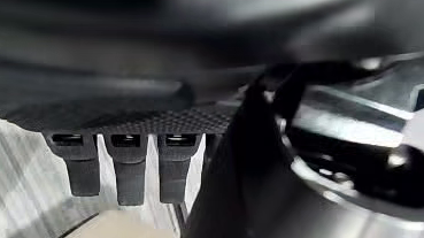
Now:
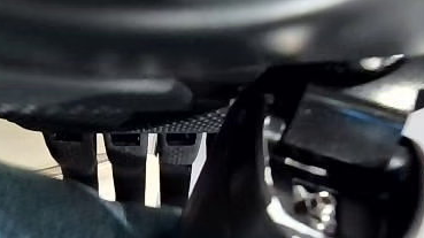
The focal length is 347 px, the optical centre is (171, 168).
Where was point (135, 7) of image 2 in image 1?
moved
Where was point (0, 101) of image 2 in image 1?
on the gripper
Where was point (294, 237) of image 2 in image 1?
moved
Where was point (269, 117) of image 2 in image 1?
moved
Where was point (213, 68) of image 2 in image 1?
on the gripper
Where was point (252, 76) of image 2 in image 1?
on the gripper
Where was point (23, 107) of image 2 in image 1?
on the gripper
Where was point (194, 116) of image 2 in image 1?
on the gripper
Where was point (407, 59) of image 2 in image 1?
on the gripper
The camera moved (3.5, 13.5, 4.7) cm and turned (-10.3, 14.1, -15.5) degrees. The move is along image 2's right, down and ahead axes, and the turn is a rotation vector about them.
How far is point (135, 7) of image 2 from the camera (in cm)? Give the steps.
In image 1: it moved, so can't triangulate
Depth by eye ≈ 5.2 cm
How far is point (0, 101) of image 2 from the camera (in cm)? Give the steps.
In image 1: it moves with the camera, so can't triangulate
Depth by eye ≈ 7.0 cm
